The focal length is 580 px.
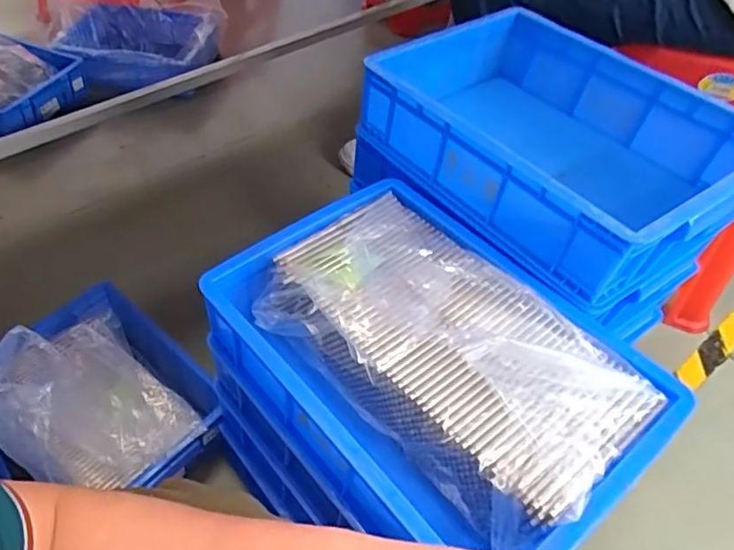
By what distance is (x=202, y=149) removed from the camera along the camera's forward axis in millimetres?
1583

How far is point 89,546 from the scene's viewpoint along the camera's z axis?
1.031 ft

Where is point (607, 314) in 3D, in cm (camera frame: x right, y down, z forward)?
(26.9, 4.4, 72.1)

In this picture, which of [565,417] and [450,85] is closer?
[565,417]

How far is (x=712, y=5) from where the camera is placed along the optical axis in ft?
2.850

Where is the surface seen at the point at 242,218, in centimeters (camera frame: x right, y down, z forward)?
(-29.9, -13.6, 133.7)

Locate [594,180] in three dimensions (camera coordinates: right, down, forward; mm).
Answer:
(292, -126, 821)

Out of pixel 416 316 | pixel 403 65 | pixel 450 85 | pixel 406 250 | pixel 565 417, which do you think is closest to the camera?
pixel 565 417

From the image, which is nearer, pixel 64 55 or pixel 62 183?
pixel 62 183

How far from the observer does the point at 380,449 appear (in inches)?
24.82

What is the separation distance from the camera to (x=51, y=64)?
1383 mm

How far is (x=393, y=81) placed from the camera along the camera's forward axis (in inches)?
27.93

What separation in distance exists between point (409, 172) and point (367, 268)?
7.82 inches

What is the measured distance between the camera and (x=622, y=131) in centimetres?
85.8

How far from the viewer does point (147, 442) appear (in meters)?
0.774

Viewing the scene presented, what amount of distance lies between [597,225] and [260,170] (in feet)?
3.100

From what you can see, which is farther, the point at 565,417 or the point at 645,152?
the point at 645,152

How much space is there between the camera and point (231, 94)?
5.041 feet

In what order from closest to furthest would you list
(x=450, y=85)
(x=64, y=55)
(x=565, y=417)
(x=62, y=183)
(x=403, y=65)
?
1. (x=565, y=417)
2. (x=403, y=65)
3. (x=450, y=85)
4. (x=62, y=183)
5. (x=64, y=55)

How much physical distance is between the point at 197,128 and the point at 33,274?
0.598m

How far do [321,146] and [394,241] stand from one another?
81.5 centimetres

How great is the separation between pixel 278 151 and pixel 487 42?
67.0cm
